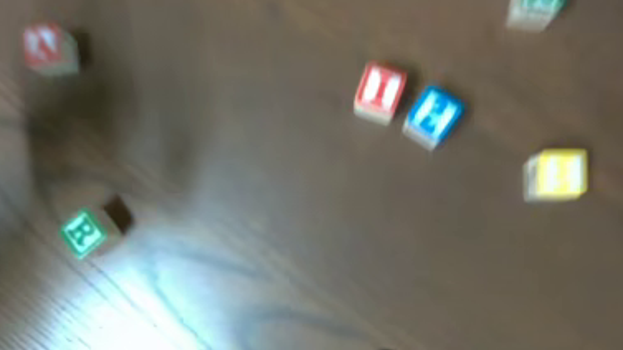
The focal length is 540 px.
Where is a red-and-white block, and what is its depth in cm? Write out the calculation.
Position in the image: (379, 93)
Edge pixels: (370, 120), (388, 68)
Span in pixels = sqrt((388 - 370)^2 + (120 - 68)^2) = 55 px
Real span: about 4.0 cm
Depth = focal length * real span / span in pixels = 540 * 4.0 / 55 = 39.3 cm
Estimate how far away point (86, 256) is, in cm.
42.1
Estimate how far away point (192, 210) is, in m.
0.438
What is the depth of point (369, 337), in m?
0.411
